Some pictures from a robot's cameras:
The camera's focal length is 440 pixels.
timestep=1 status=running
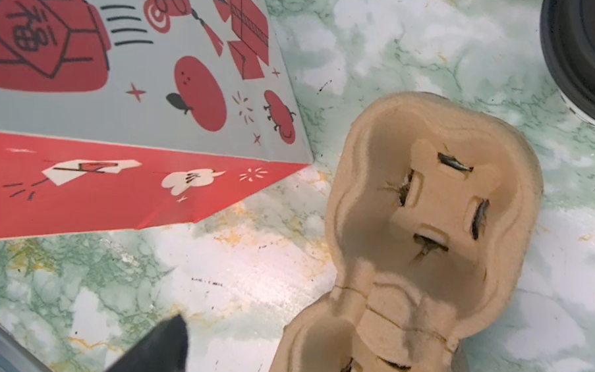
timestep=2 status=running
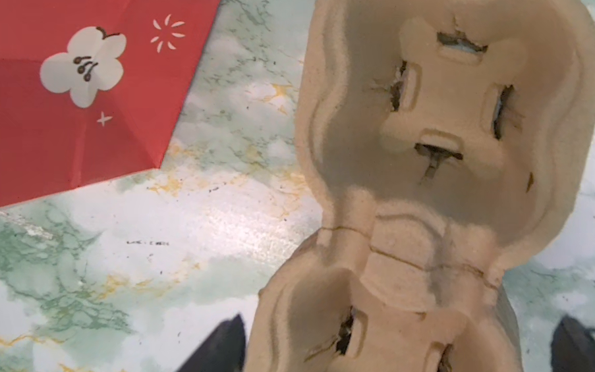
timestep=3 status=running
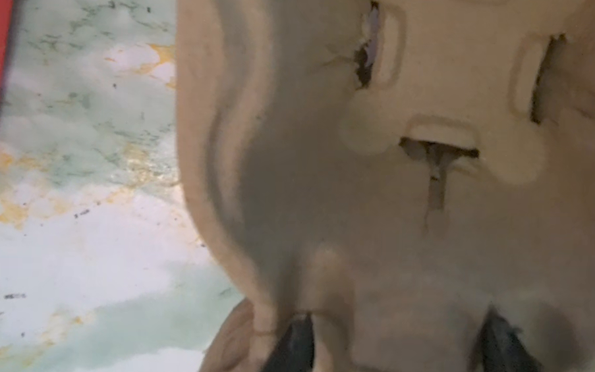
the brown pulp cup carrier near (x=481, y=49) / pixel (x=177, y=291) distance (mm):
139
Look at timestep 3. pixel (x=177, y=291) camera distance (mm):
188
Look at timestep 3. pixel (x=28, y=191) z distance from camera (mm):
184
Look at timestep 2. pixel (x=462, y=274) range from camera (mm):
161
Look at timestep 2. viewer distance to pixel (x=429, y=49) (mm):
183
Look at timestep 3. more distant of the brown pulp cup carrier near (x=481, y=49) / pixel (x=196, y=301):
pixel (x=196, y=301)
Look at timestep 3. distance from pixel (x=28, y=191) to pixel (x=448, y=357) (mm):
158
